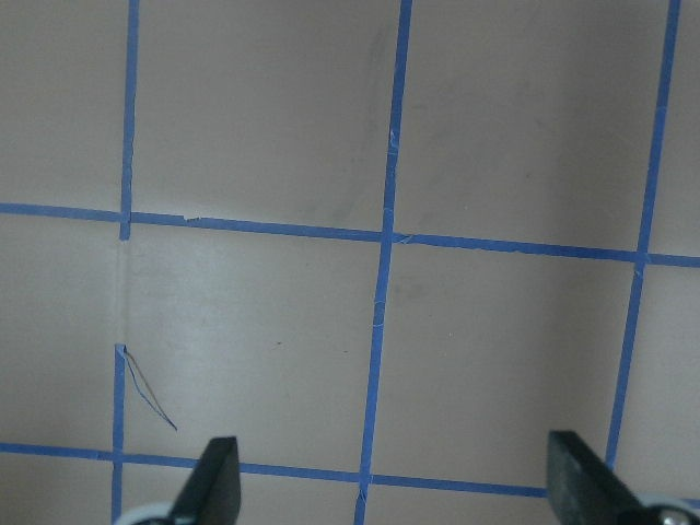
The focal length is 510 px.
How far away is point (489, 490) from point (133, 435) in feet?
1.171

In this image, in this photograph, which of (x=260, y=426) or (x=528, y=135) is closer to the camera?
(x=528, y=135)

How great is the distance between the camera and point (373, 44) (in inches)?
17.93

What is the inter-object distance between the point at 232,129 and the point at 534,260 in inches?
12.02

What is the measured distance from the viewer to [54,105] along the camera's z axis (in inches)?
18.38

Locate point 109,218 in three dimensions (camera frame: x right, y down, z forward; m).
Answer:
(-0.228, -0.042, 0.478)

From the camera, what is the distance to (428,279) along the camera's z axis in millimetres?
481

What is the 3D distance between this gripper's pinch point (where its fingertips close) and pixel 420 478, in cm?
38.2

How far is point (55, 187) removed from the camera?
1.562ft

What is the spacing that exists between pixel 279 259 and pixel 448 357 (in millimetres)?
187

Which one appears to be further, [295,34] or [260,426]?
[260,426]

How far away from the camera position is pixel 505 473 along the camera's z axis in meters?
0.503

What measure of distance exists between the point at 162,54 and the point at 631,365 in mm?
526

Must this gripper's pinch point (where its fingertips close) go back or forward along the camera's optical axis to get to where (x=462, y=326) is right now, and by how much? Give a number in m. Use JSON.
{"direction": "forward", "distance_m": 0.326}

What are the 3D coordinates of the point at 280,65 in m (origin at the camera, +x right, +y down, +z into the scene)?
(-0.065, -0.178, 0.459)

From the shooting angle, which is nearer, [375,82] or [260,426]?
[375,82]

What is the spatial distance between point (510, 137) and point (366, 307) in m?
0.205

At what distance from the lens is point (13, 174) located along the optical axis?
0.475m

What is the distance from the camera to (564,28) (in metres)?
0.451

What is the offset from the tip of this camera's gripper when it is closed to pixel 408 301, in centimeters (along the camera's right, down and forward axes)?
(4.2, -2.1, 32.3)

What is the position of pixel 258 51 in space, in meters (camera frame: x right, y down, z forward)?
(-0.084, -0.190, 0.458)

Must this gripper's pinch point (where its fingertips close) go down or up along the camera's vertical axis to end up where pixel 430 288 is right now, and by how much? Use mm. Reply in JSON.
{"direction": "up", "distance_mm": 33}

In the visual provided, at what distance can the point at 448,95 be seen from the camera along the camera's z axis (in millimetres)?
460

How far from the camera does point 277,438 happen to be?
0.502m

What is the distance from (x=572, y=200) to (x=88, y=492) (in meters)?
0.555
